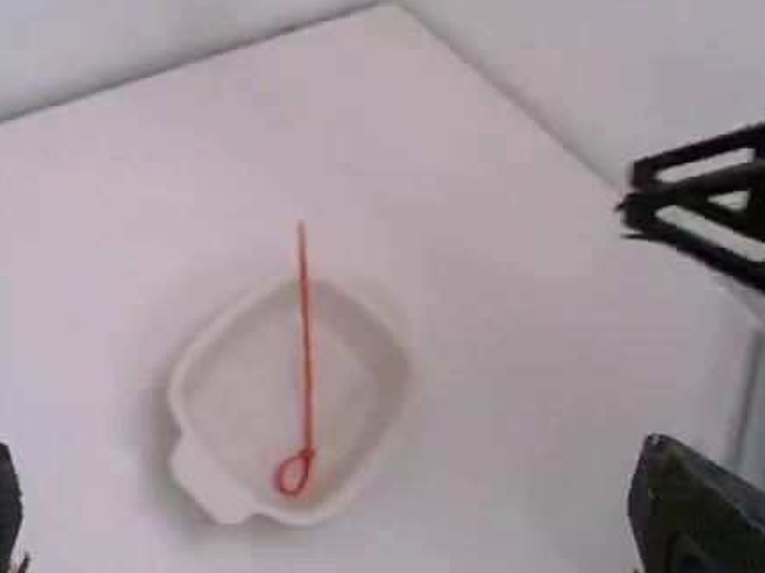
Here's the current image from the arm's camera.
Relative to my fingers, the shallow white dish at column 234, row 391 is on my left.
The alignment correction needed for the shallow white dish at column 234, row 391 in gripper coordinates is 6.4 cm to the left and 25.3 cm down.
